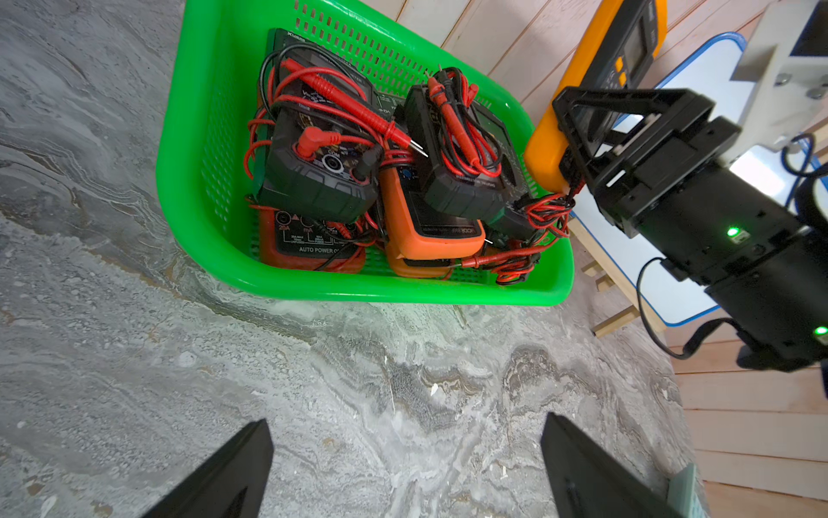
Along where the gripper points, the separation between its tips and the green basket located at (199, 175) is 10.4 cm.
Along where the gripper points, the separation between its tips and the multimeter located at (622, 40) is 20.3 cm.
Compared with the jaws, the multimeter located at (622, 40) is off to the right.
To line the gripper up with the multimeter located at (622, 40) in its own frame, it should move 16.2 cm to the right and 13.1 cm up.
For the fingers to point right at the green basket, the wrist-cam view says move up.
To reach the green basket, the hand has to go left.
